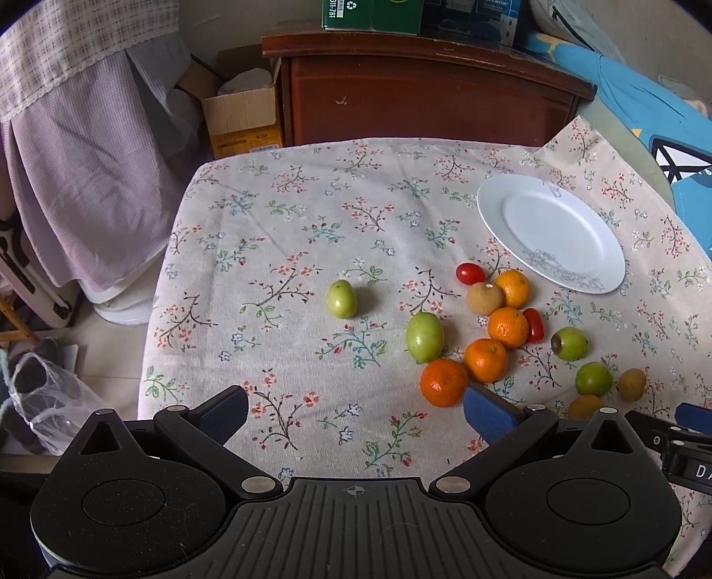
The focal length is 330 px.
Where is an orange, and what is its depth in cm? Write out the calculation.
Position in the image: (443, 381)
Edges: (432, 405), (453, 360)
Size in the image = √((453 − 432)² + (405 − 360)²) = 50 px
Actual size ≈ 3.2 cm
Distance = focal length × actual size / size in the image = 330 × 3.2 / 50 = 21.1 cm
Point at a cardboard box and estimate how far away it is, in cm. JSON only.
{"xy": [242, 116], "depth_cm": 46.2}
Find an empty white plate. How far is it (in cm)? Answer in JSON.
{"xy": [552, 232], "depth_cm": 33.7}
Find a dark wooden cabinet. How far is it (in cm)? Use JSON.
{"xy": [426, 89], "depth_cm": 36.3}
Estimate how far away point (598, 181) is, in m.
0.378
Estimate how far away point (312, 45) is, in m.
0.288
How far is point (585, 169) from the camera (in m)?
0.399
